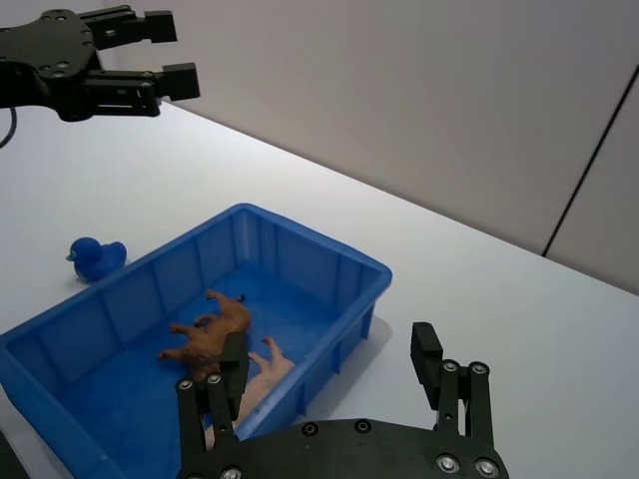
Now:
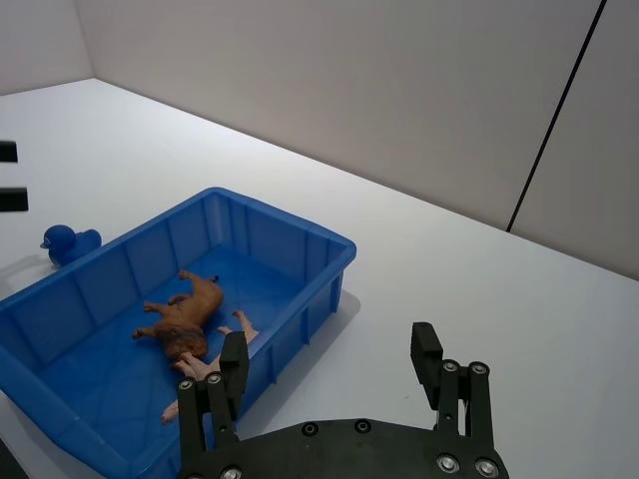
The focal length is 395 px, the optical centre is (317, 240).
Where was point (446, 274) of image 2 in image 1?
[481, 301]
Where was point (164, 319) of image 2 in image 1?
[190, 343]
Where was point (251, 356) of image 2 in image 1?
[285, 392]
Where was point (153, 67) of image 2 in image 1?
hidden
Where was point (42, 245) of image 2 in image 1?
[68, 258]
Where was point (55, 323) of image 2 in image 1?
[80, 343]
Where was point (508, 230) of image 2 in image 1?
[544, 254]
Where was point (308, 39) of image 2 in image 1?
[340, 52]
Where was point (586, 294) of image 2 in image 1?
[632, 329]
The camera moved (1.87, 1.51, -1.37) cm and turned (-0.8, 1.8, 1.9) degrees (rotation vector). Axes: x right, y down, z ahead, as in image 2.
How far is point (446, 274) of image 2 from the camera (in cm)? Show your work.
Match in image 1: (481, 301)
Lens distortion: small
Corrected for the turn = (481, 301) rotated by (0.8, -1.8, -1.9) degrees = (468, 289)
Parallax in x = 468 - 446 = 22 px
Pixels from centre = 468 - 317 = 151 px
Depth = (focal length · move right - pixels from centre · move ahead) / parallax = (395 · 1.87 - 151 · (-1.37)) / 22 = (738.65 - (-206.87)) / 22 = 945.52 / 22 = 43.0 cm
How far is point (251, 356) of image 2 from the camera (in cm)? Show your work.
Match in image 1: (285, 392)
Lens distortion: small
Corrected for the turn = (285, 392) rotated by (0.8, -1.8, -1.9) degrees = (278, 387)
Parallax in y = 387 - 356 = 31 px
Pixels from centre = 387 - 240 = 147 px
Depth = (focal length · move down - pixels from centre · move ahead) / parallax = (395 · 1.51 - 147 · (-1.37)) / 31 = (596.45 - (-201.39)) / 31 = 797.84 / 31 = 25.7 cm
